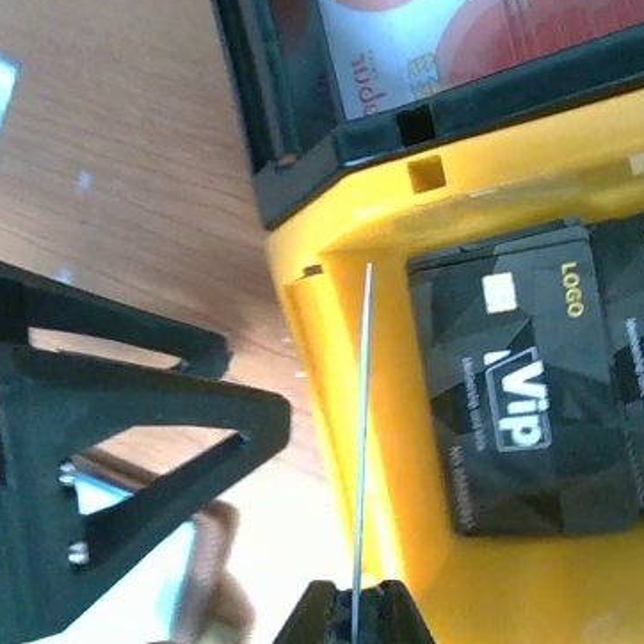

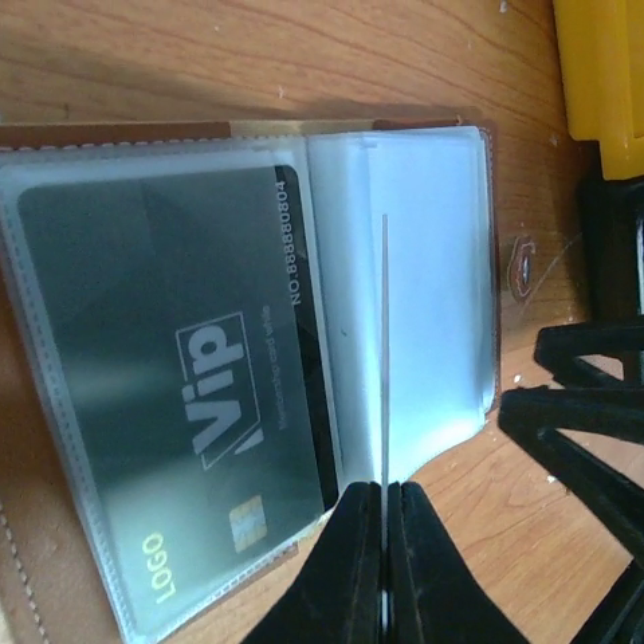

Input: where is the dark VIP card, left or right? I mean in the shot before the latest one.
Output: Right.
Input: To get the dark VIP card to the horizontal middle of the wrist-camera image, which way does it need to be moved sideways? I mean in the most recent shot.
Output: Right.
